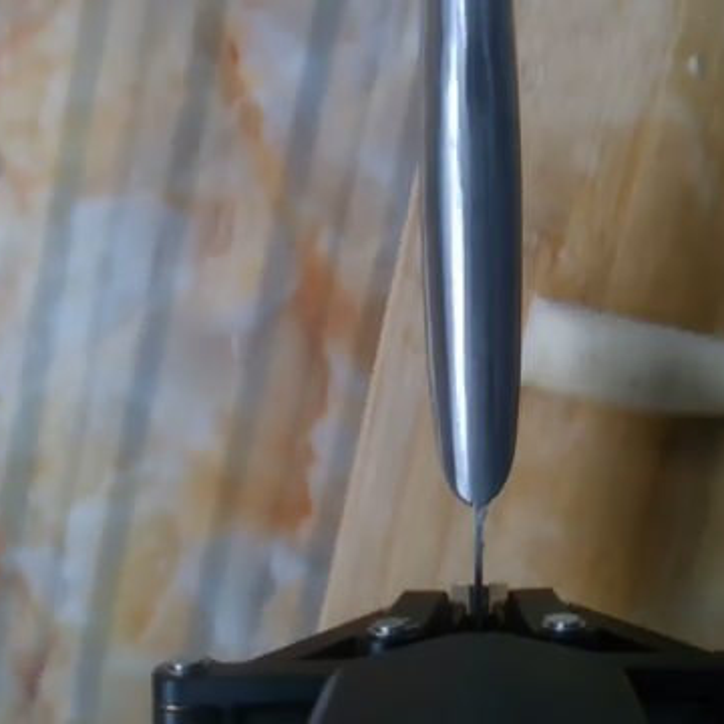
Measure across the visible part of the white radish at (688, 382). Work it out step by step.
Physical size ≈ 3.2 cm
Edge pixels: (681, 415), (700, 334)
Apparent size = √((700 - 681)² + (415 - 334)²) = 83 px
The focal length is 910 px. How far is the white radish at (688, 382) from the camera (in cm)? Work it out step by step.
Depth = focal length · physical size / apparent size = 910 · 3.2 / 83 = 35.1 cm
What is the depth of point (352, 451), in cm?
36.4
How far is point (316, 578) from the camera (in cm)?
37.2
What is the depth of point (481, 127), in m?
0.141
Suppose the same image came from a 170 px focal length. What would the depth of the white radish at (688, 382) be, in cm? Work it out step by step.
Depth = focal length · physical size / apparent size = 170 · 3.2 / 83 = 6.6 cm
